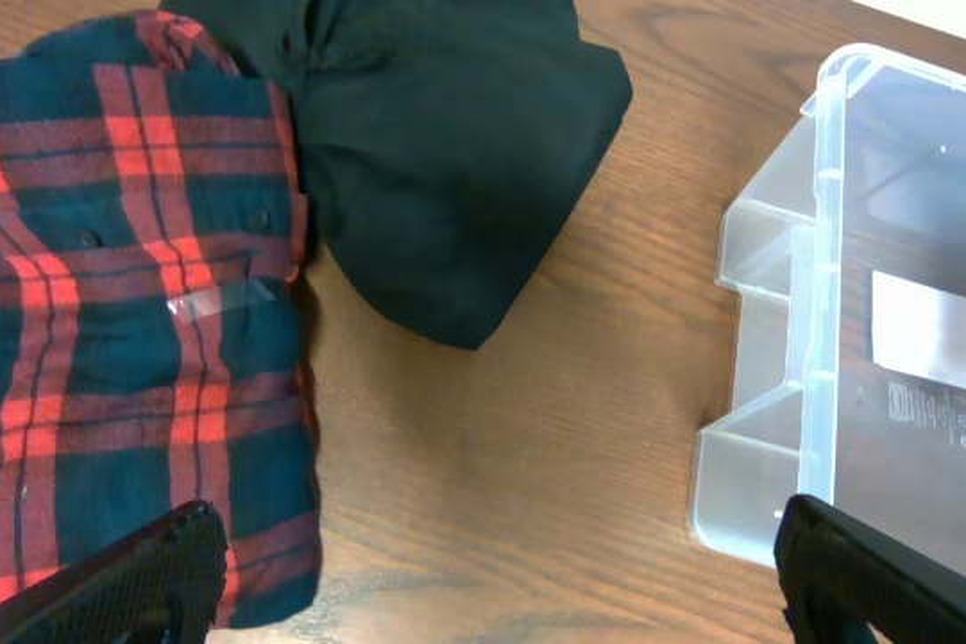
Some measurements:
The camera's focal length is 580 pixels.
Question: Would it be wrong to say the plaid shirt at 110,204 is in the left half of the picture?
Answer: no

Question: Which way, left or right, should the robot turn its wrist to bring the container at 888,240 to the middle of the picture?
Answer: right

